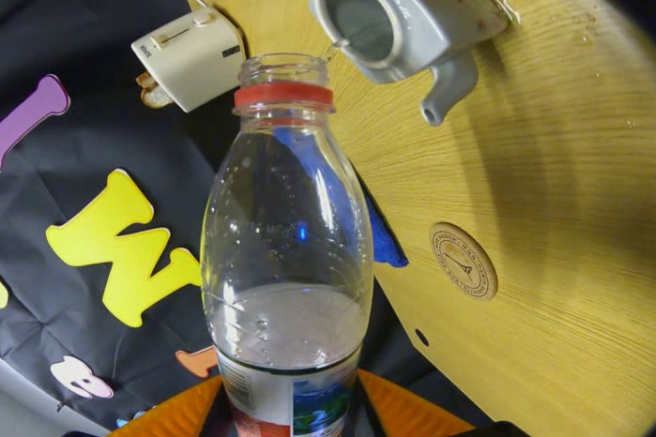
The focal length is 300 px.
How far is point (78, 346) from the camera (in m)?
0.671
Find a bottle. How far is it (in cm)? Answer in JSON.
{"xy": [287, 236], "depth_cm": 8.2}
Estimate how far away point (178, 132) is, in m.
0.538
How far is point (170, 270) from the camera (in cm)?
62.0
